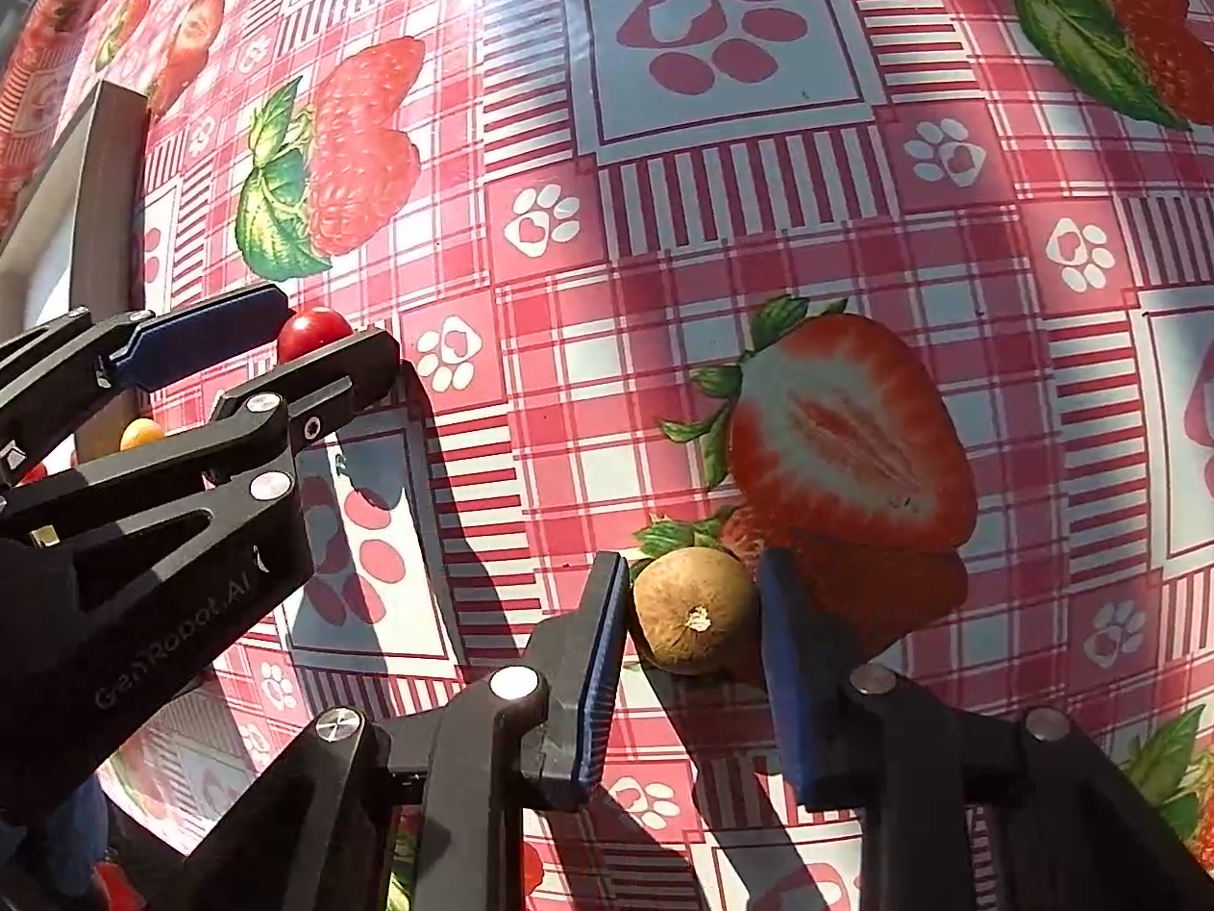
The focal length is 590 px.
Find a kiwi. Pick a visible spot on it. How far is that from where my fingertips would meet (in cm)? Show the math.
Where the fingertips would meet: pixel (694, 584), depth ≈ 12.9 cm
Kiwi: pixel (695, 599), depth ≈ 10.3 cm
Forward = object depth - fingertip depth = 10.3 - 12.9 = -2.6 cm
Right of the fingertips ≈ 0.0 cm
Down from the fingertips ≈ -0.5 cm
Distance = √(forward² + right² + down²) = √((-2.6)² + 0.0² + (-0.5)²) = 2.6 cm
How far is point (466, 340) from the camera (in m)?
0.134
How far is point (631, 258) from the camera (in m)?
0.129
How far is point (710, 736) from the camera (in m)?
0.126
